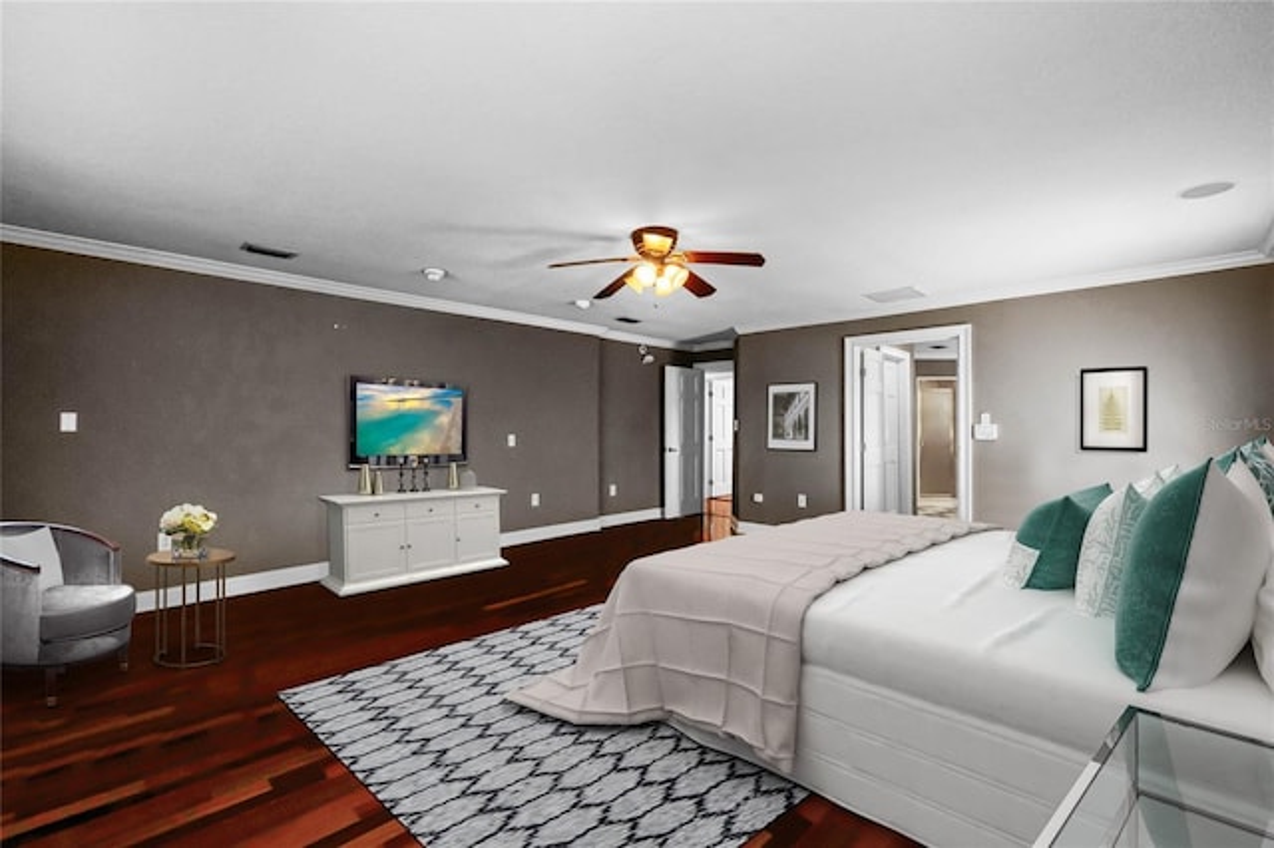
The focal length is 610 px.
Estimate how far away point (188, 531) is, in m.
3.25
